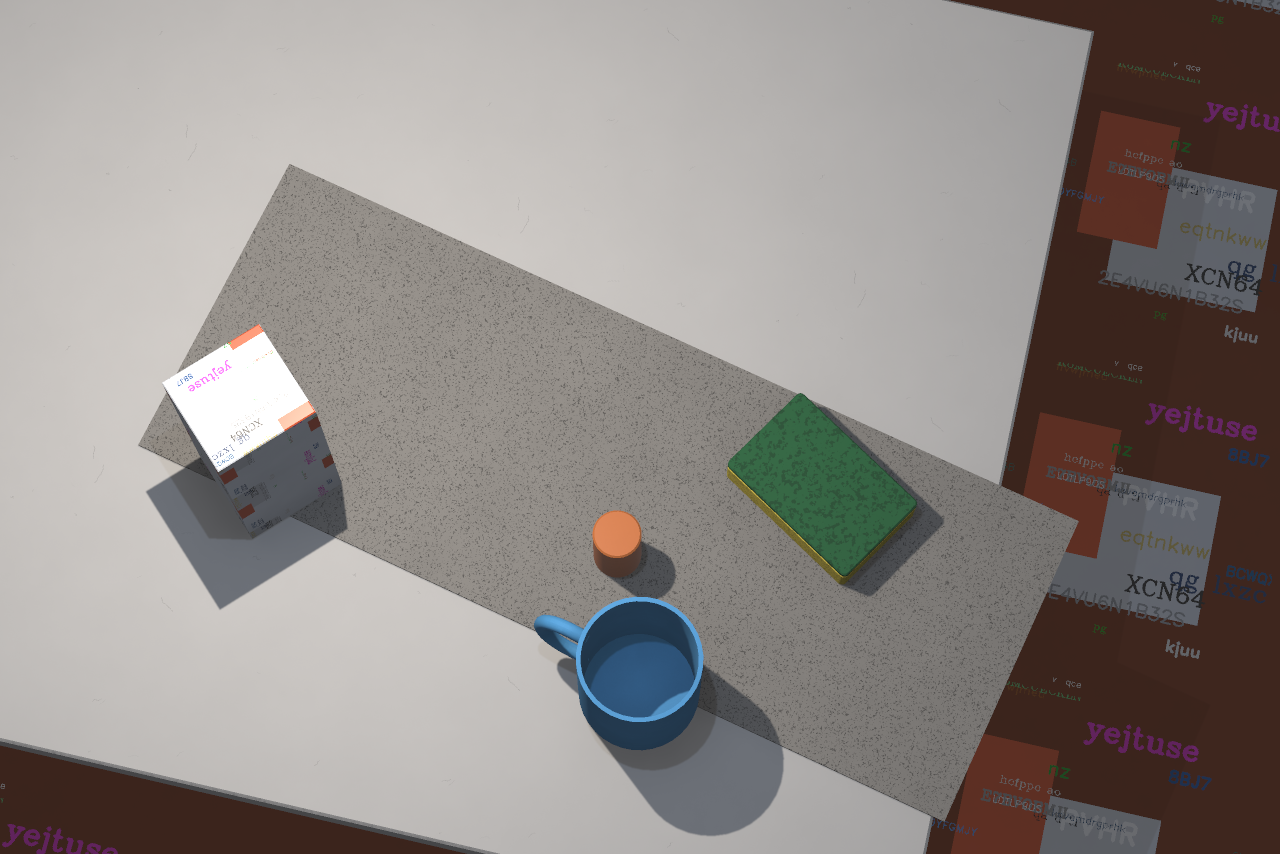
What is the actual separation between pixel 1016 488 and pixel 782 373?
81.8 centimetres

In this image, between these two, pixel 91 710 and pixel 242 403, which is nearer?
pixel 242 403

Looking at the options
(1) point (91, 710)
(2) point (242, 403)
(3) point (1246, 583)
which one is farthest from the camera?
(3) point (1246, 583)

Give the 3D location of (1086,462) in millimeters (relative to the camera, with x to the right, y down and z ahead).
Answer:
(430, 34, 2909)

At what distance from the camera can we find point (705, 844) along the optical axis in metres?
2.043

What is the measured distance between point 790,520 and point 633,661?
0.145 m

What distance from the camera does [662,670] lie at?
2069 millimetres

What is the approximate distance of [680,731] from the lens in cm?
205.0

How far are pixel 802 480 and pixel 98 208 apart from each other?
543 mm

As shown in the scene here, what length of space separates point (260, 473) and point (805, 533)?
375mm

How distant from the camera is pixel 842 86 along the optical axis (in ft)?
7.191

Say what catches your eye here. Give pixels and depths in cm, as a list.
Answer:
- sponge (821, 488): 207.5 cm
- mug (633, 669): 206.9 cm

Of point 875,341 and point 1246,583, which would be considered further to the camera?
point 1246,583

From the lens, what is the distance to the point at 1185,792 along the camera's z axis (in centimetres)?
282.4

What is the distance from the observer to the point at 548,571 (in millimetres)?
2092

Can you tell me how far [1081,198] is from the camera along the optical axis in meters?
2.982

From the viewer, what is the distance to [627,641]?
2.074 m

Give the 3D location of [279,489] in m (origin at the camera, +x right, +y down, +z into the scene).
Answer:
(-0.242, 0.042, 2.032)
